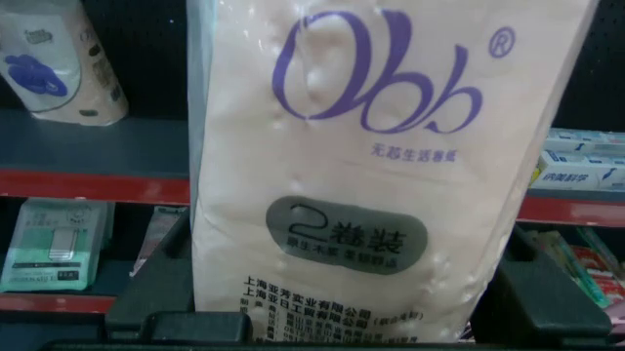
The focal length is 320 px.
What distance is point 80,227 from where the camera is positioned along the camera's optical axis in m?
0.76

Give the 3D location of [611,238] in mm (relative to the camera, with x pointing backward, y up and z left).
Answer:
(-896, -179, -855)

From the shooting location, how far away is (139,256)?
0.77m

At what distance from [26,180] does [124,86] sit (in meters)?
0.21

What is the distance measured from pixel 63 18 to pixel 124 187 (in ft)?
0.78

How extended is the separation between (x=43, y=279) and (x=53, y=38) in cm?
56.3

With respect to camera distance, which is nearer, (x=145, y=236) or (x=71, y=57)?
(x=71, y=57)

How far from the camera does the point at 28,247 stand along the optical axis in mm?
731

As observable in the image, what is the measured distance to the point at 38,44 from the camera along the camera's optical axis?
429 millimetres

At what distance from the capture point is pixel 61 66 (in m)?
0.45

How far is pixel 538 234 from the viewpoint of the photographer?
0.87m

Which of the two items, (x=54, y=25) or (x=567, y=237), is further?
(x=567, y=237)

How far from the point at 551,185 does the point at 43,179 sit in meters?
0.70

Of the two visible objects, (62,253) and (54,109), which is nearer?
(54,109)

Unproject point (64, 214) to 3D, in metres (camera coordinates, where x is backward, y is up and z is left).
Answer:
(-0.775, -0.097, 0.597)

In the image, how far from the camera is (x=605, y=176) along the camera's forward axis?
440 mm

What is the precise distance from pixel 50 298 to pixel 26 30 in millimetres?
599

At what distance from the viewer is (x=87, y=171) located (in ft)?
1.44

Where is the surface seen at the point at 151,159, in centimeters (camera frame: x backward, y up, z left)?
(-46.4, 2.3, 23.0)

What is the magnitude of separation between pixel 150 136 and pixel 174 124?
4.3 centimetres

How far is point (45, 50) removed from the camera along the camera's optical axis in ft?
1.43
